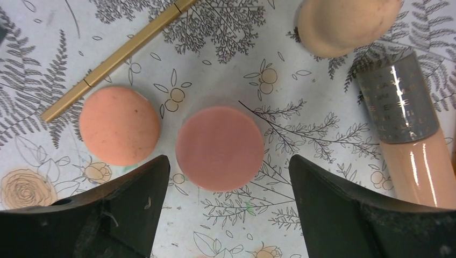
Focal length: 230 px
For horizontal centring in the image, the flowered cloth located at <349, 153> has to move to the left.
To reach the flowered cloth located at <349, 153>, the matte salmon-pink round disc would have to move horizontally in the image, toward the right.
